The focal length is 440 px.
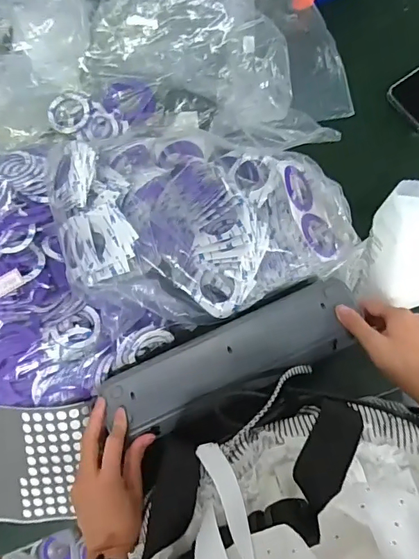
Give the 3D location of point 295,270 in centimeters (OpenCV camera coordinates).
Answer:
(10.3, -1.0, 53.1)

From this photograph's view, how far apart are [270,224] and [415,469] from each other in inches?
12.10

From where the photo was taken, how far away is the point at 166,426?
1.603 ft

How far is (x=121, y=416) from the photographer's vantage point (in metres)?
0.470

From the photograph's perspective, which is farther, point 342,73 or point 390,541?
point 342,73

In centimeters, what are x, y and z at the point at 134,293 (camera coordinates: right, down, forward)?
(-8.4, 1.6, 49.8)

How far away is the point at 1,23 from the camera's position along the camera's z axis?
2.097ft

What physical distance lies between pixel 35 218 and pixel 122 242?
15.4cm

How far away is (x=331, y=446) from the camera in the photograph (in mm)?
308

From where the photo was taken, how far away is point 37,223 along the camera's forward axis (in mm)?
557

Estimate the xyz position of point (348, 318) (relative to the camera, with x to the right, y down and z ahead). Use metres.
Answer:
(0.149, 0.042, 0.473)

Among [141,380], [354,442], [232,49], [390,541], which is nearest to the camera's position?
[390,541]

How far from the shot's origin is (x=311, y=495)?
28.6 cm

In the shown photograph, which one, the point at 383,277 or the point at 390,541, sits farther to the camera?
the point at 383,277

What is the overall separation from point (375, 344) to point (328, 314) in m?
0.074

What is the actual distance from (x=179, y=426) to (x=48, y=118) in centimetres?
46.3

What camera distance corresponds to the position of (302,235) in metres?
0.536

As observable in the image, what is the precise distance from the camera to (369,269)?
55.2 cm

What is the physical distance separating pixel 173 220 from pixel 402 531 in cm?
38.9

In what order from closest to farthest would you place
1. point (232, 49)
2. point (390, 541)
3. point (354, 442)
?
point (390, 541)
point (354, 442)
point (232, 49)

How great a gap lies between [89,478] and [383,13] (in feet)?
2.436

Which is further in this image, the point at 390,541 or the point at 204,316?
the point at 204,316

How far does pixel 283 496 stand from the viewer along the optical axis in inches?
12.33
